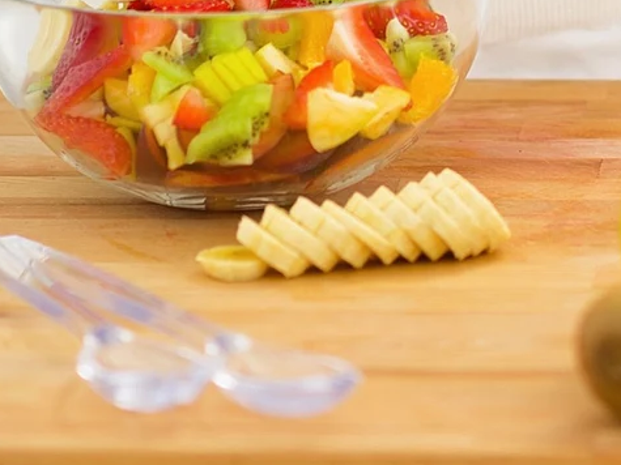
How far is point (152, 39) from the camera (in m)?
1.233
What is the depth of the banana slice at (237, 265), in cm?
122.2
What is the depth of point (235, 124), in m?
1.238
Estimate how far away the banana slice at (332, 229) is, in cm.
122.6
